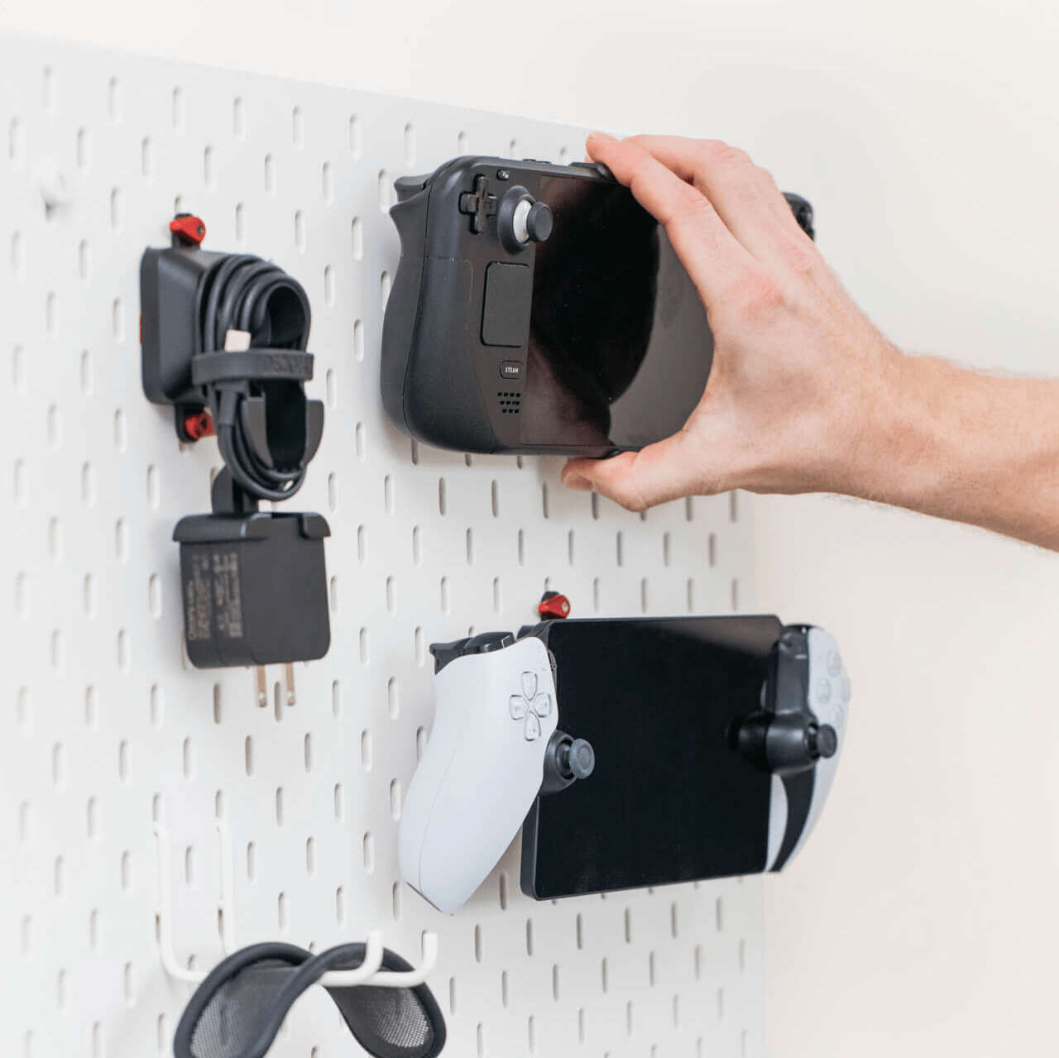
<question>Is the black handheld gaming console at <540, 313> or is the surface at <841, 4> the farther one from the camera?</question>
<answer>the surface at <841, 4></answer>
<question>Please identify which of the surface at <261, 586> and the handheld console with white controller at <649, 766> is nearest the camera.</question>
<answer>the surface at <261, 586></answer>
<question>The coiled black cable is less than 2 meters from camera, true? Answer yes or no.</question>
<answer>yes</answer>
